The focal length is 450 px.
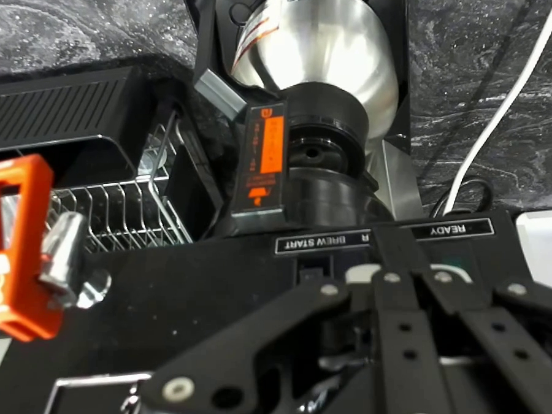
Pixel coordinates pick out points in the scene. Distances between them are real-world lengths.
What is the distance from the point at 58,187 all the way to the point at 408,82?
39.2 centimetres

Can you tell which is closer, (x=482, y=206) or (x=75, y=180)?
(x=75, y=180)

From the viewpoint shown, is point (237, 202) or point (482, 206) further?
point (482, 206)

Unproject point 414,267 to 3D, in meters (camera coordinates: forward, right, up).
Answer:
(0.134, 0.042, -0.018)

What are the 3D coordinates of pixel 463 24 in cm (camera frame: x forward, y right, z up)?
(47.9, 20.5, 19.9)

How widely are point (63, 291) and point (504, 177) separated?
64.4 centimetres

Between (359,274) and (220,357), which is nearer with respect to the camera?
(220,357)

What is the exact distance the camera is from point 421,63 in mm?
518

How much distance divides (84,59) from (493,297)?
0.542 meters

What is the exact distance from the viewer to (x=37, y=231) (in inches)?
6.49

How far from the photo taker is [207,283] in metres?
0.195

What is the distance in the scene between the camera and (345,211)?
267 mm

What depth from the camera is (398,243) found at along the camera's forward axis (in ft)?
0.492

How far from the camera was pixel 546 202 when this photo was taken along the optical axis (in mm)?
689

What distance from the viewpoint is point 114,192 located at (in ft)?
2.118

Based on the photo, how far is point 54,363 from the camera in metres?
0.180

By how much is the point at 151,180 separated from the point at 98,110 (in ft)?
0.265

